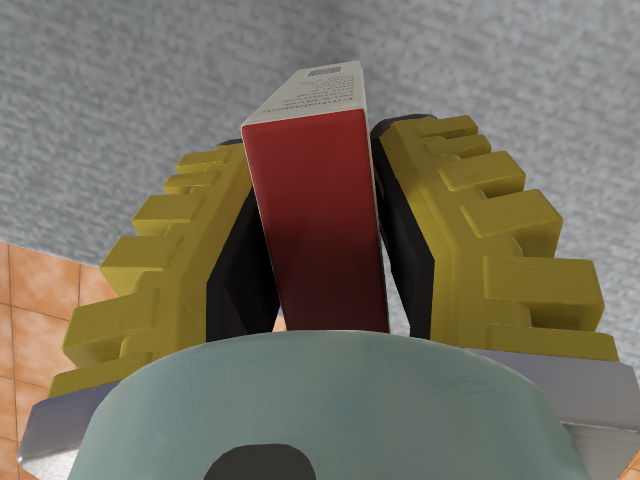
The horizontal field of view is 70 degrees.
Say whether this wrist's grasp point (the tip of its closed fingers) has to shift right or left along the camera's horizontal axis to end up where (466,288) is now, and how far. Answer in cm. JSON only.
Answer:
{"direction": "right", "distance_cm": 2.0}

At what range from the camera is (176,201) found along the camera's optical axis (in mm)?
99

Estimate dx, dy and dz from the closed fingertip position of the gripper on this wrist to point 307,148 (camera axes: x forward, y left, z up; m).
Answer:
(-0.034, 0.005, 0.007)

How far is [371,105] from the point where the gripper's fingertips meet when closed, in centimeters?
9.9

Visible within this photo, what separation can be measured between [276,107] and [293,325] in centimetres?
4.7

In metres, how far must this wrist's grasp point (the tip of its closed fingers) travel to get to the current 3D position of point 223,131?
0.112

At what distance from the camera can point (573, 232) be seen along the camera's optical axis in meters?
0.221

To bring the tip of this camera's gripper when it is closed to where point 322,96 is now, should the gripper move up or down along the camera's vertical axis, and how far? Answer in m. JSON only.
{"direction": "up", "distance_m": 0.021}

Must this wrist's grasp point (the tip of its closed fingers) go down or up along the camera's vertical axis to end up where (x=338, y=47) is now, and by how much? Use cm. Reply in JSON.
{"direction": "up", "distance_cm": 7.1}

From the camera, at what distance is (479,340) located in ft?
0.206

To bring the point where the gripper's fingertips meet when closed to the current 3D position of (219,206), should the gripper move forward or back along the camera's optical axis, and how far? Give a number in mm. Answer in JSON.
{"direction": "back", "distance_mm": 22}

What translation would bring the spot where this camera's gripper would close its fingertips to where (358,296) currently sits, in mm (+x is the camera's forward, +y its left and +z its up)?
(-20, -5, -22)

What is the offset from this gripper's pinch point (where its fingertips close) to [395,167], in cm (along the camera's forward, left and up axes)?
(-1.9, -1.4, 0.6)

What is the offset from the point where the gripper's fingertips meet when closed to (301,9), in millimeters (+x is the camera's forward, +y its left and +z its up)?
(68, 10, 84)

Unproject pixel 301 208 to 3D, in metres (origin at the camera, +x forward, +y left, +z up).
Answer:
(0.090, 0.004, 0.006)

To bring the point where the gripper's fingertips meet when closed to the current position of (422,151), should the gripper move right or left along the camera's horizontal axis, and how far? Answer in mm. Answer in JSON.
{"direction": "right", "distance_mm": 19}

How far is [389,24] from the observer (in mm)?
186

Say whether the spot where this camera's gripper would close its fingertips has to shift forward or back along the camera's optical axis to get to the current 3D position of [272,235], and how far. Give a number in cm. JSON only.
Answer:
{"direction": "back", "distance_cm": 2.5}

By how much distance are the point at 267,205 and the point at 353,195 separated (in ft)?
0.056

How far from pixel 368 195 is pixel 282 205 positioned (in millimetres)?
17
